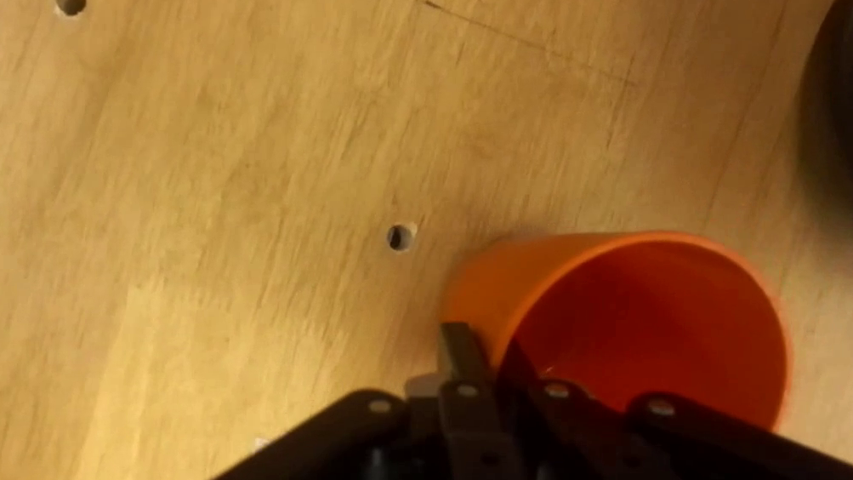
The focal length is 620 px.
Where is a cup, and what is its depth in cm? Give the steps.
Position in the image: (651, 306)
Edges: (442, 296), (788, 339)
Apparent span = √((788 - 442)² + (339 - 296)²) = 349 px
Physical span ≈ 10.1 cm
Depth = focal length × physical span / apparent span = 620 × 10.1 / 349 = 17.9 cm
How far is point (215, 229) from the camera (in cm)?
21.5
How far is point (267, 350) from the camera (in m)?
0.222
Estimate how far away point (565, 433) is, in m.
0.111
